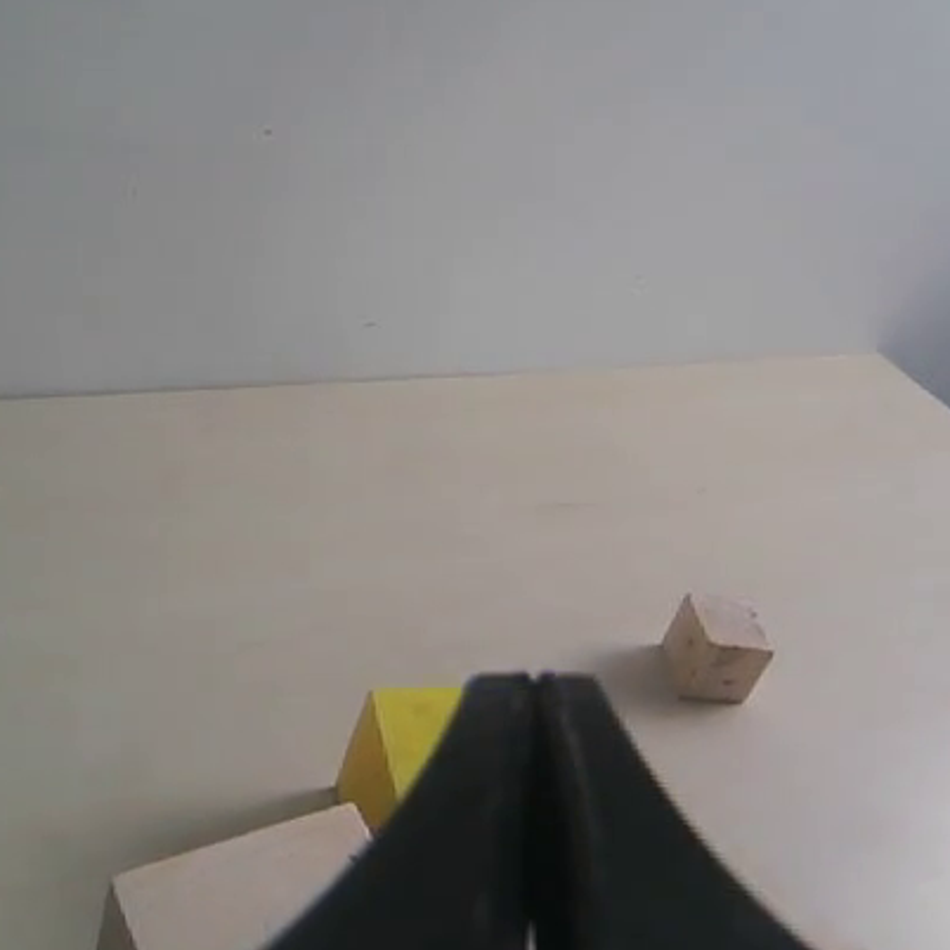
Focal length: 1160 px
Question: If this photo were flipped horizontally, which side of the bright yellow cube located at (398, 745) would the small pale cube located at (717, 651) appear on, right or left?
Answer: left

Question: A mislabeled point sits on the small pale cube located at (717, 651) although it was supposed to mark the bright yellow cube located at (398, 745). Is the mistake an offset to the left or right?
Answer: right

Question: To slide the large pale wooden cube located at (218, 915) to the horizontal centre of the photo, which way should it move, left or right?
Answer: right

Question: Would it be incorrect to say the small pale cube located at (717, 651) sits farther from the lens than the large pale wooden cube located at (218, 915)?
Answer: no

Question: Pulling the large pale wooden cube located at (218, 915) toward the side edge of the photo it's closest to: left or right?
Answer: left

